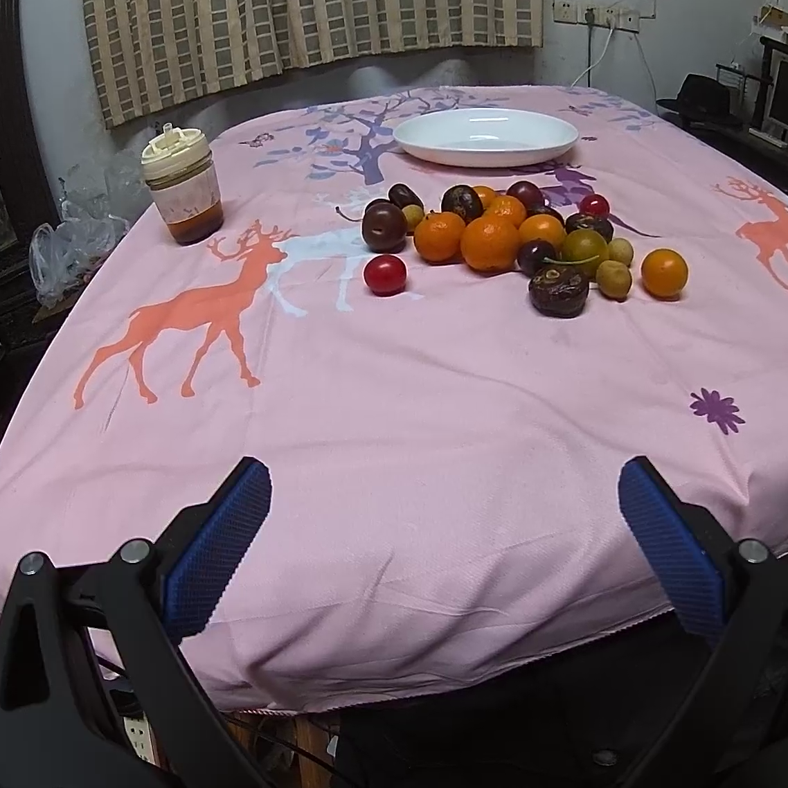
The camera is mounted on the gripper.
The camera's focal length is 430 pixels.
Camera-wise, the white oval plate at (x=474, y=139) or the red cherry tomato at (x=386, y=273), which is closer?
red cherry tomato
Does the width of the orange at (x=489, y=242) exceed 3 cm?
yep
